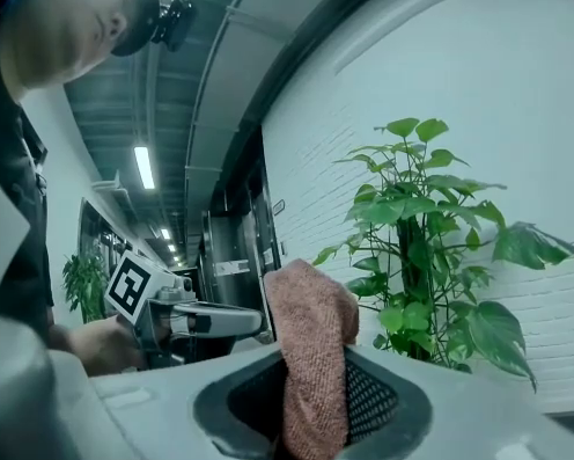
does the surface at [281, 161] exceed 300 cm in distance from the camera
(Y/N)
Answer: N
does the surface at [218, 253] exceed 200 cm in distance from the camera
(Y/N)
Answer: Y
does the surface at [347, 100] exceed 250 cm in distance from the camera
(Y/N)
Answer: N
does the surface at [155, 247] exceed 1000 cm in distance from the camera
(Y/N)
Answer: N
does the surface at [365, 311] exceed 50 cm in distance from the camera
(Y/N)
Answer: Y
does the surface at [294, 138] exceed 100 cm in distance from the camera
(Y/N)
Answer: Y
